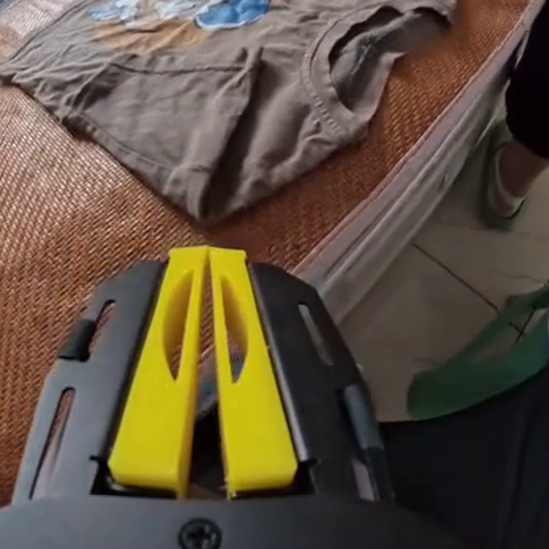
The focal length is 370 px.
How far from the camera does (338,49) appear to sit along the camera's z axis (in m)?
0.335

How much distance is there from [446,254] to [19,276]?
3.362 feet

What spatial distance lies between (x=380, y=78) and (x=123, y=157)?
25.7 centimetres

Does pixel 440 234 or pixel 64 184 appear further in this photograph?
pixel 440 234

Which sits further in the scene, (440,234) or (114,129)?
(440,234)

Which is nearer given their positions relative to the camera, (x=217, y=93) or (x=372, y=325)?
(x=217, y=93)

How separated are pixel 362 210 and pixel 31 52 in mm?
572

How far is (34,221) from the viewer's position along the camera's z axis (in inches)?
12.00

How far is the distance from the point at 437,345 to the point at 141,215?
2.856ft

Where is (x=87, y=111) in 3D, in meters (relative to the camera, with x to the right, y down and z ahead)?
(-0.195, -0.175, 0.338)

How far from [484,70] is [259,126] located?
27.6cm

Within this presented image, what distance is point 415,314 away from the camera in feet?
3.183

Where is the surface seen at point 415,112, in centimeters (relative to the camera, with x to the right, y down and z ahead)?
(13.8, -14.9, 32.6)

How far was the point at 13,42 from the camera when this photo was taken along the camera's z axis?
0.480 meters

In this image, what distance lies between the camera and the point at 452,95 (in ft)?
1.105

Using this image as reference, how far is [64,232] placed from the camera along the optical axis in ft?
0.968

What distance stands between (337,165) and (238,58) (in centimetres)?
15.3

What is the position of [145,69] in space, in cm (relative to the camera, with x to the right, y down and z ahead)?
(-13.7, -23.0, 35.9)

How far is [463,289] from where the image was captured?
3.192 ft

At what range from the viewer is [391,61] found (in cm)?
33.0

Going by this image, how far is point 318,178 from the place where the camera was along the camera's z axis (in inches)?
12.07
